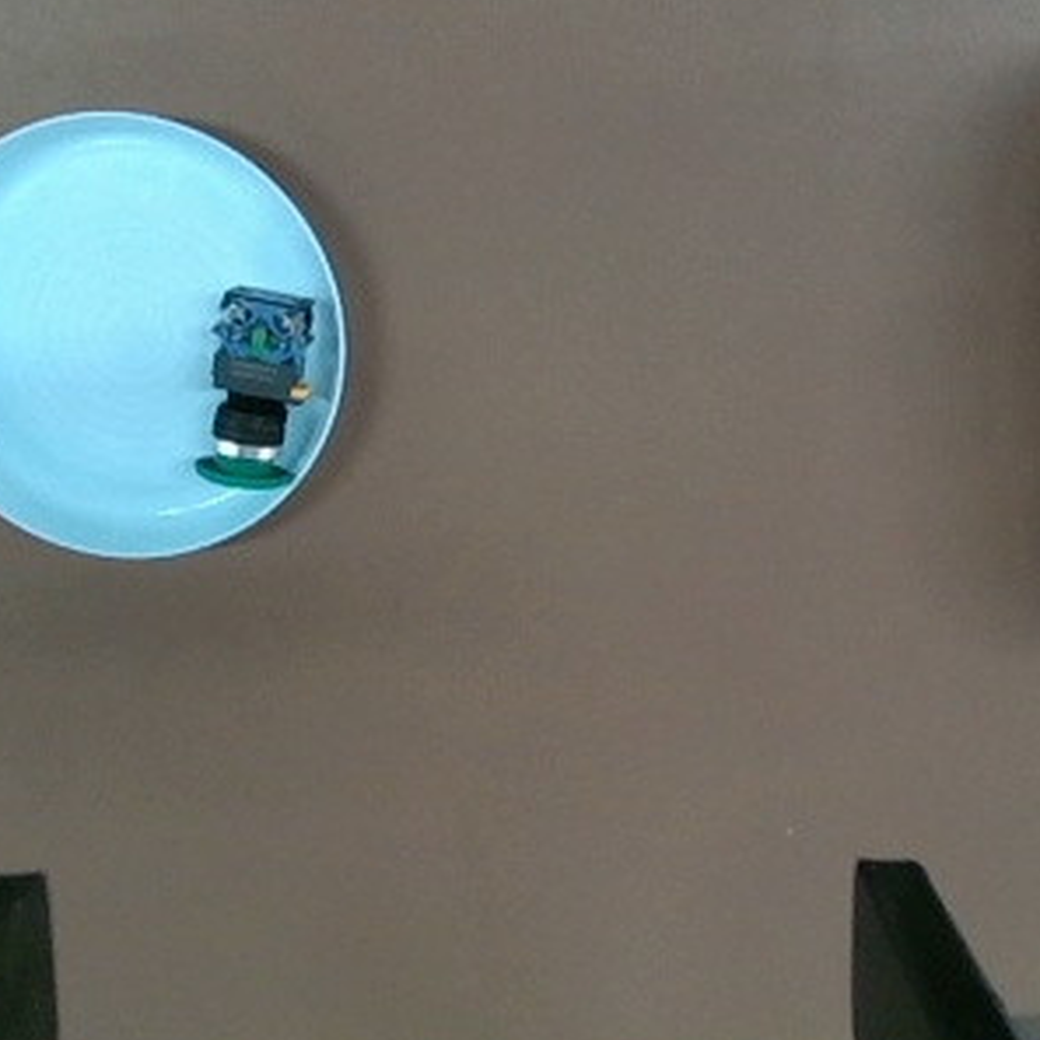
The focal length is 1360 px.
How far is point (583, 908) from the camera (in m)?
0.614
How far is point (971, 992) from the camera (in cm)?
11.9
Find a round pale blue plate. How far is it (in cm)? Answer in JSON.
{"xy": [71, 260], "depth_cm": 56.0}
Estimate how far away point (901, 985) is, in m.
0.126
